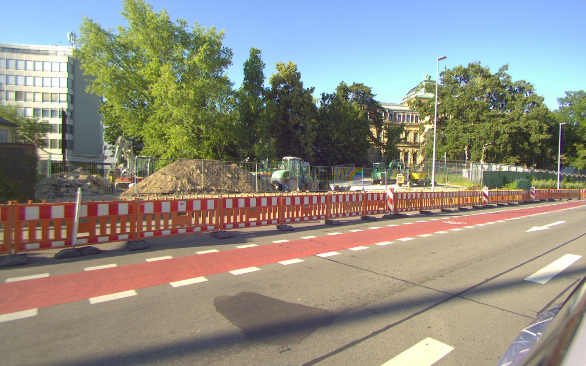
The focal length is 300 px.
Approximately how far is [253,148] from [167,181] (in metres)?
23.7

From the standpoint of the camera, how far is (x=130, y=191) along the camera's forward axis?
656 inches

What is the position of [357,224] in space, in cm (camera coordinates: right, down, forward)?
(235, 151, 1041)

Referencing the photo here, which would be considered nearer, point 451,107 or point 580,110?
point 451,107

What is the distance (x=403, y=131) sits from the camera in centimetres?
7215

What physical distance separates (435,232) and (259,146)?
32187 mm

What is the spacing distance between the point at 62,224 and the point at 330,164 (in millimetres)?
39097

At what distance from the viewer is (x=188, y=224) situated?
953 cm

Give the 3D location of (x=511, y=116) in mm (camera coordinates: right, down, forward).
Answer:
(38176, -10314, 51957)

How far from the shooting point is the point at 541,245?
23.7 feet

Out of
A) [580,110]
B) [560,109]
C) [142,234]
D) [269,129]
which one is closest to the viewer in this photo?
[142,234]

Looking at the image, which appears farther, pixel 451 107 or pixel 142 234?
pixel 451 107

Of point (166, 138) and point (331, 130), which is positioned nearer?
point (166, 138)

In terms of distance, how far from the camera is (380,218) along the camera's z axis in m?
12.3

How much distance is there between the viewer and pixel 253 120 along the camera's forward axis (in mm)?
40888

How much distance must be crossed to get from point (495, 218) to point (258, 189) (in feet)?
42.0

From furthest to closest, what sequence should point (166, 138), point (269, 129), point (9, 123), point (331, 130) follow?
1. point (9, 123)
2. point (331, 130)
3. point (269, 129)
4. point (166, 138)

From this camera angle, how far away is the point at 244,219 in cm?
1093

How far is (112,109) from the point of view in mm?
36822

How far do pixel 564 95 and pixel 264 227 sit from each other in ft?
290

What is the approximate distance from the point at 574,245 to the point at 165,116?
33.8 meters

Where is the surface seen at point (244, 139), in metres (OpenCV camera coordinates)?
(-6.00, -5.20, 40.57)

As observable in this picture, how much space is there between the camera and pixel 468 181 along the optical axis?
36166mm
